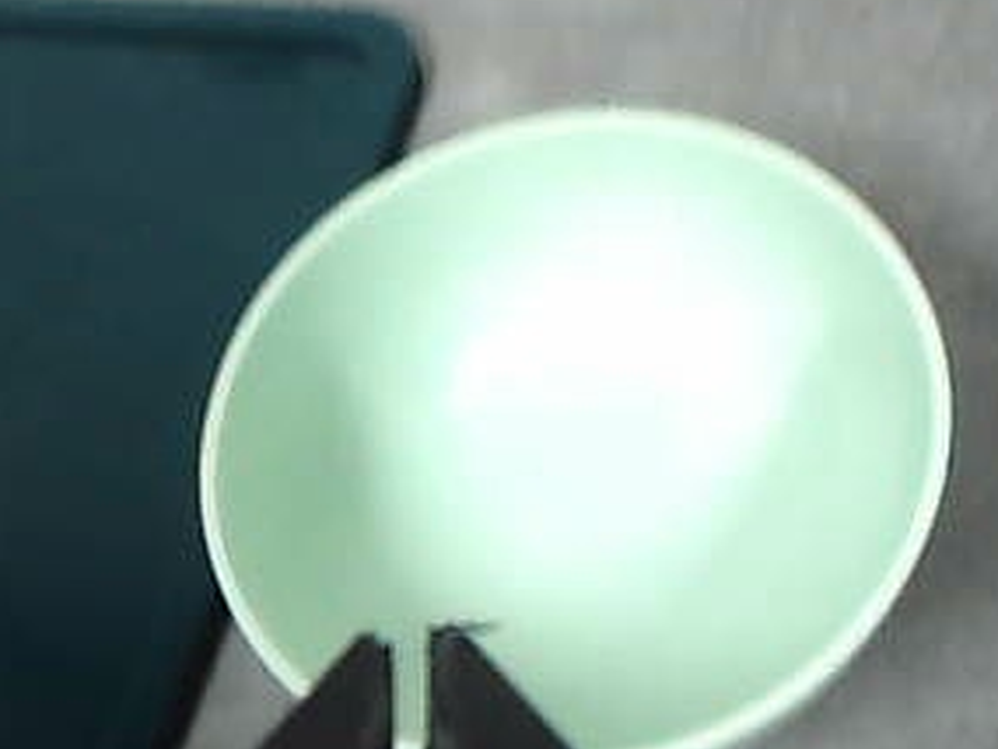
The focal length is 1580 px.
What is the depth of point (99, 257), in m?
0.406
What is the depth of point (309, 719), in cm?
10.8
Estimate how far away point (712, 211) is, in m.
0.322
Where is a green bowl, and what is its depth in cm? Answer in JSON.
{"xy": [590, 393], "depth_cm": 35.3}
